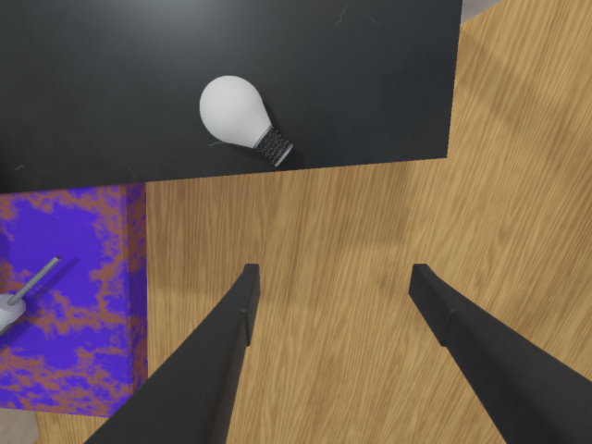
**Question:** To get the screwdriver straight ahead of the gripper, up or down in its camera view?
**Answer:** Down.

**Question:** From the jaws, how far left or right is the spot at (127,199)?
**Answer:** 110 millimetres to the left.

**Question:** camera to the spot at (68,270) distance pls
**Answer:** ~171 millimetres.

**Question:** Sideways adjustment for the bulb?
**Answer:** 36 millimetres to the left.

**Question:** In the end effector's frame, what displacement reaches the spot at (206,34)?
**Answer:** 55 millimetres to the left, 87 millimetres up and 70 millimetres forward.

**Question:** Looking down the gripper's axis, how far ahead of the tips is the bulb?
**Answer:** ~42 millimetres.

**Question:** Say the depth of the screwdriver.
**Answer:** ~166 millimetres.

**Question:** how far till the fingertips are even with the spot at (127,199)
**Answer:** ~72 millimetres.

